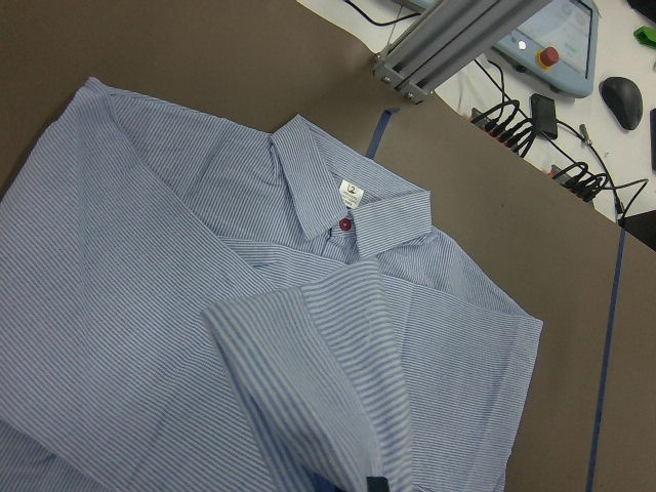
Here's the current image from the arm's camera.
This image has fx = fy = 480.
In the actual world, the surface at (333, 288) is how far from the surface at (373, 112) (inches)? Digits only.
14.1
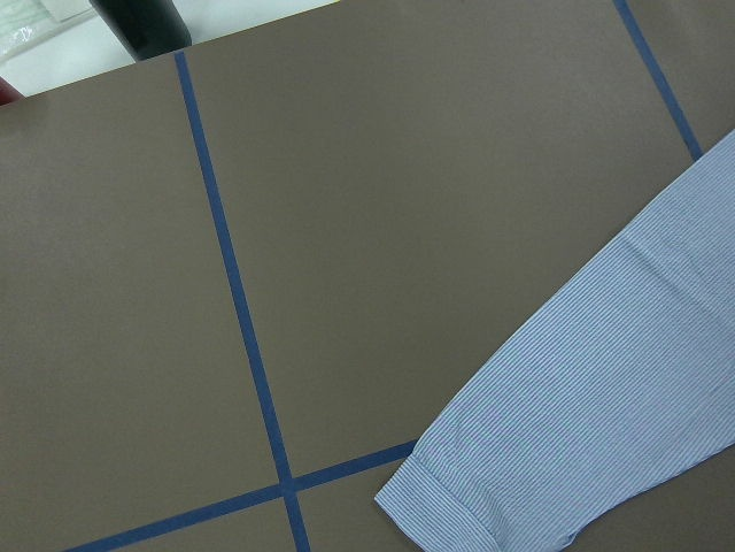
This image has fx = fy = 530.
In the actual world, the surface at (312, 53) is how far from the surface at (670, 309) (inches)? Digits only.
14.8
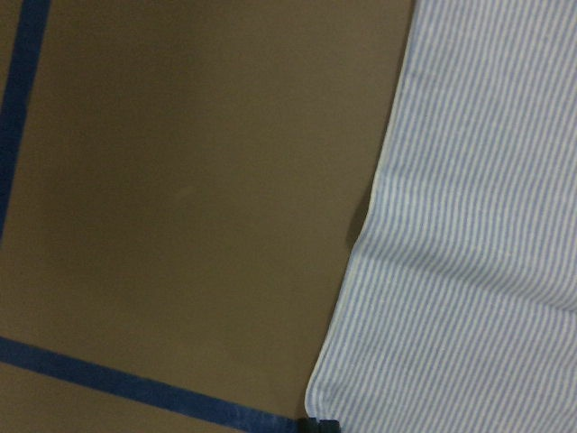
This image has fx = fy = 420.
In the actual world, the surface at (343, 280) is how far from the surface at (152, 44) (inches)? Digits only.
4.4
